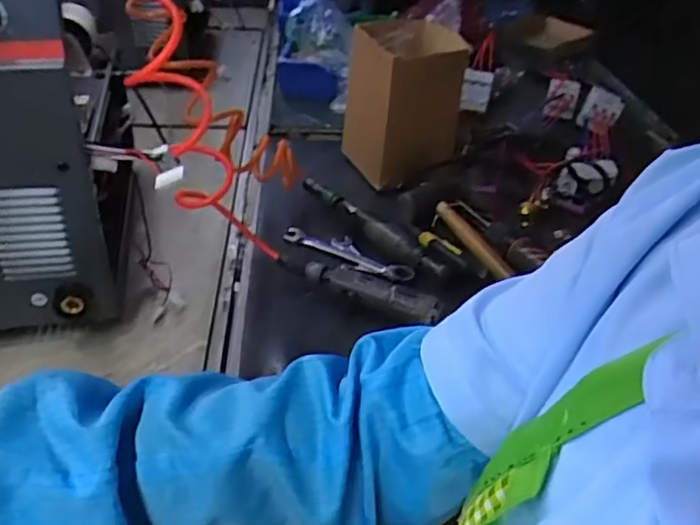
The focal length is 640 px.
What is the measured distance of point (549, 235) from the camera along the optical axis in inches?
33.40

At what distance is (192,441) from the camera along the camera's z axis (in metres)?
0.320

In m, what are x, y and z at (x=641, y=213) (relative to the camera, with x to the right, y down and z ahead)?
(0.128, -0.022, 0.283)

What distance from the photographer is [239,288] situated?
0.830 meters

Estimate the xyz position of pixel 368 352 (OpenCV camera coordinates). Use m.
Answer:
(0.011, 0.051, 0.366)

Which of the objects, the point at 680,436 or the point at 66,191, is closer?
the point at 680,436

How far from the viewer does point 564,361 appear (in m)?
0.292

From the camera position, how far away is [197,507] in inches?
12.61

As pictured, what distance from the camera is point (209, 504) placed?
0.321m

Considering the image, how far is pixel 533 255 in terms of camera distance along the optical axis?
31.85 inches

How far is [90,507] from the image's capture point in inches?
11.43

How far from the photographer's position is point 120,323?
0.752m

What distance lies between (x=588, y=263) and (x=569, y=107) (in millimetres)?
929

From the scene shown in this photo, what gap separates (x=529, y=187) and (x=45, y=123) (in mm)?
657

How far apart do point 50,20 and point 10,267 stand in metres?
0.250

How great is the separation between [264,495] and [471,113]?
916 millimetres

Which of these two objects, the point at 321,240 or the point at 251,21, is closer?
the point at 321,240

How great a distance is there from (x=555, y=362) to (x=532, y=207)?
663 millimetres

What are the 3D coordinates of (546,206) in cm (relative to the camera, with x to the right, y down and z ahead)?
(27.6, -7.8, 90.0)

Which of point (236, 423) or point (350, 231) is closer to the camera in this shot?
point (236, 423)

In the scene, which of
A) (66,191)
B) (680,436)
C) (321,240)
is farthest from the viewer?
(321,240)

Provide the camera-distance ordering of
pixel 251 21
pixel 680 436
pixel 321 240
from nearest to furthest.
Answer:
1. pixel 680 436
2. pixel 321 240
3. pixel 251 21

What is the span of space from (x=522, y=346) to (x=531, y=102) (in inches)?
38.92
